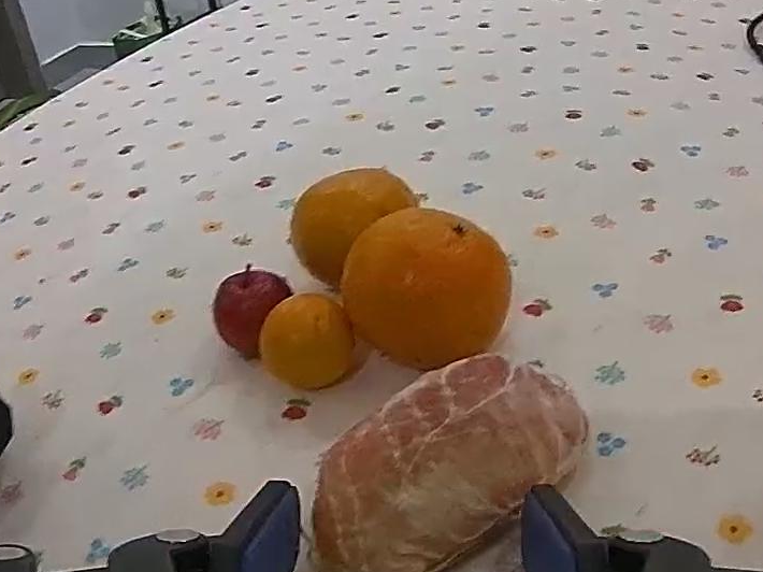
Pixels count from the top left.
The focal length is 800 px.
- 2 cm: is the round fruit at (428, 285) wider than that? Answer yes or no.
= Yes
